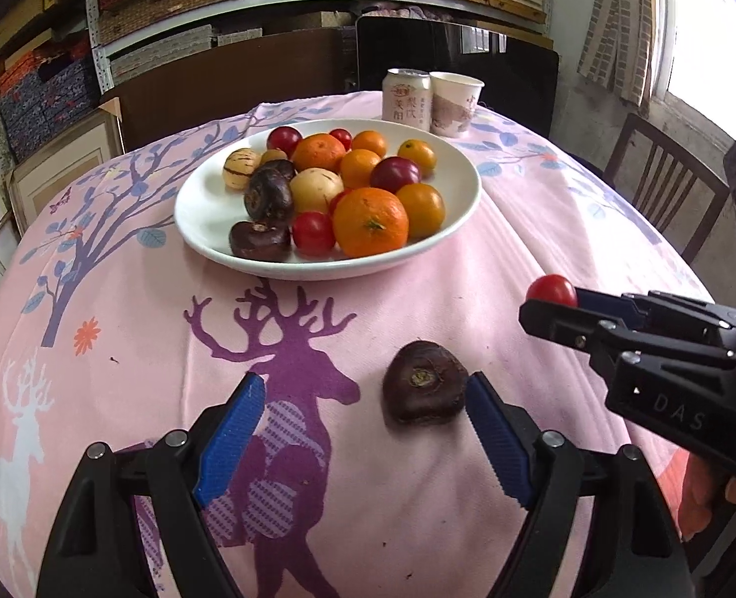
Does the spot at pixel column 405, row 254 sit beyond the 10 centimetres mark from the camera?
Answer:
Yes
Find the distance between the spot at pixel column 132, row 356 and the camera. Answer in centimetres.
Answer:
Somewhere near 15.4 centimetres.
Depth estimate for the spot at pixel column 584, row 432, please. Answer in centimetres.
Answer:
Roughly 12.9 centimetres.
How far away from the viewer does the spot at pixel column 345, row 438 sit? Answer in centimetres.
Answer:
Looks like 13.6 centimetres.
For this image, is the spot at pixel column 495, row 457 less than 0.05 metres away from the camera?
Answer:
No
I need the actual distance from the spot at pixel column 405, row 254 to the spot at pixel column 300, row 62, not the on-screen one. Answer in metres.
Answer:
Best guess: 1.044 metres.
